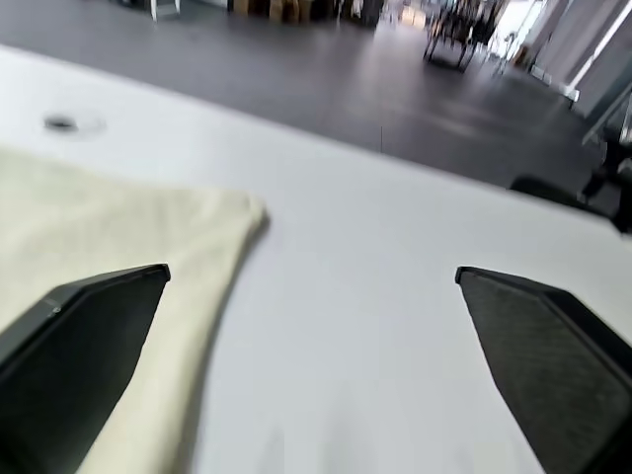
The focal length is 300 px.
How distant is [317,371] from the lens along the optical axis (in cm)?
18.8

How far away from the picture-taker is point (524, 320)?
0.223 ft

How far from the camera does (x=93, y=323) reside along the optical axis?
6.5 cm

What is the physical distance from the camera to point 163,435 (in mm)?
143

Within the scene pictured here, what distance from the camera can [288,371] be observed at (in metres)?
0.183

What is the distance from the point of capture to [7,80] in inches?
13.34

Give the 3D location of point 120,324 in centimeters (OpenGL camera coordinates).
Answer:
(-4.8, -1.8, -7.5)

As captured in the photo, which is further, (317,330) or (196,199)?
(196,199)

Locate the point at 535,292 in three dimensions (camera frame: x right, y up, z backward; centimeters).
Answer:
(4.8, -0.9, -6.6)

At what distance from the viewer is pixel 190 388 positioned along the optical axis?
0.528ft

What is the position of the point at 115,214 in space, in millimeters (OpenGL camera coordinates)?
(-156, 30, -234)

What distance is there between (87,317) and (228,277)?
0.504ft

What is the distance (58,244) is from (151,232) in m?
0.056

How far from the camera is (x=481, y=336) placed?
0.283 feet

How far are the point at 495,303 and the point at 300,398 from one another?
0.430 feet

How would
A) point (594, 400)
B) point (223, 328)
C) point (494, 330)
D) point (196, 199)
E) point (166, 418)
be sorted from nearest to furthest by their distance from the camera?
1. point (594, 400)
2. point (494, 330)
3. point (166, 418)
4. point (223, 328)
5. point (196, 199)

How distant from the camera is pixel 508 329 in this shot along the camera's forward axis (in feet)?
0.243

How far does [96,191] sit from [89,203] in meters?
0.018

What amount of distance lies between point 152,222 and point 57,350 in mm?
203

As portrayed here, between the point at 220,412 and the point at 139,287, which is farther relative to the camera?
the point at 220,412

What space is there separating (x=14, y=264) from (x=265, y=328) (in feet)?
0.528

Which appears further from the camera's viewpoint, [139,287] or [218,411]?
[218,411]

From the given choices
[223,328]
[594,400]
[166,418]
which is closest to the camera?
[594,400]
